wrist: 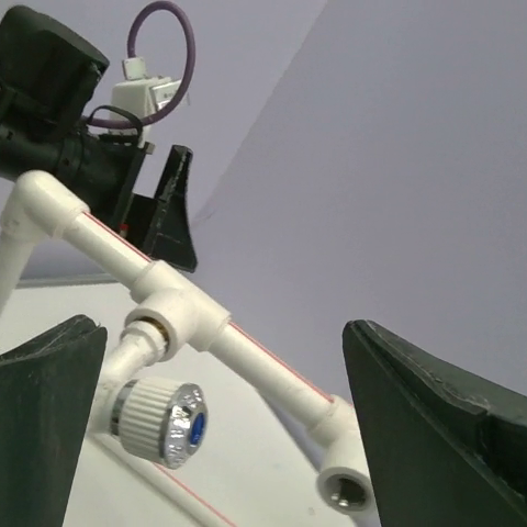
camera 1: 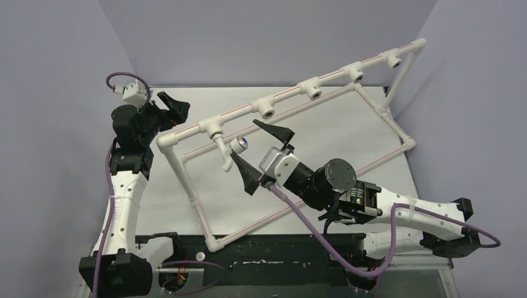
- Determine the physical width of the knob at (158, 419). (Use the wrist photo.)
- My estimate is 46 mm.
